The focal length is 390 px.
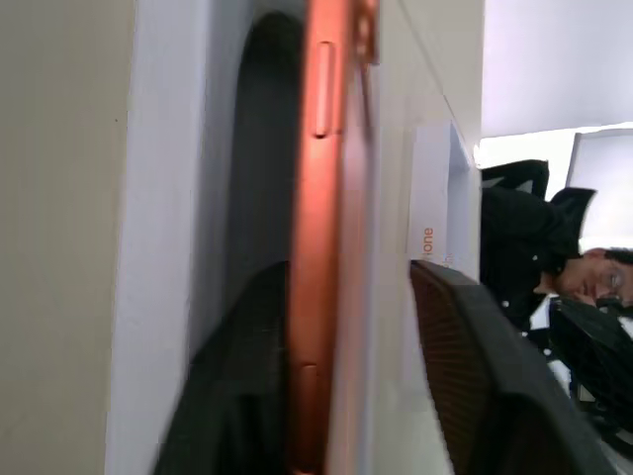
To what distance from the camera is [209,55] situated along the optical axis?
0.084 metres

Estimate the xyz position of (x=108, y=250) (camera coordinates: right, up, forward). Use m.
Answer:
(-0.043, -0.002, 0.079)

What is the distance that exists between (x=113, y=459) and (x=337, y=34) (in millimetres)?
97

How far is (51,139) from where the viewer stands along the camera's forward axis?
0.072 m

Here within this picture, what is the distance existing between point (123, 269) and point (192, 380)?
28 millimetres

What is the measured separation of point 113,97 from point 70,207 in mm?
24

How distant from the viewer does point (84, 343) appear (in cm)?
7.7

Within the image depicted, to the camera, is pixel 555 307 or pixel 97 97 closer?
pixel 97 97

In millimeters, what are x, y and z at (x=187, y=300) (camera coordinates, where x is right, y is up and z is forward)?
(-27, -13, 81)

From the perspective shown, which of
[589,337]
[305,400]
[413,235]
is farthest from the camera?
[413,235]

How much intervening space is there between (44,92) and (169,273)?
0.133 ft

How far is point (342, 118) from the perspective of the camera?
0.242ft

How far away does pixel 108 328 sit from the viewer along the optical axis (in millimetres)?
79

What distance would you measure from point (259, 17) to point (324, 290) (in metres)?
0.072

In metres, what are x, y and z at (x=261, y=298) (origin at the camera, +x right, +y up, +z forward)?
(-0.011, -0.012, 0.076)

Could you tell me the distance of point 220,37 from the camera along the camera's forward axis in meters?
0.085

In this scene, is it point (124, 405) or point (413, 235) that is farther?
point (413, 235)

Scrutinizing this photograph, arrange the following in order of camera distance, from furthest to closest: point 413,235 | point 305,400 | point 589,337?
point 413,235
point 589,337
point 305,400

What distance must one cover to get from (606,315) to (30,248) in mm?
231

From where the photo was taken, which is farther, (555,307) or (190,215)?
(555,307)

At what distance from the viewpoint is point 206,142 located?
0.279ft

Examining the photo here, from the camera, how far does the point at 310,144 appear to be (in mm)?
73

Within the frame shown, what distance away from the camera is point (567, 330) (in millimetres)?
183
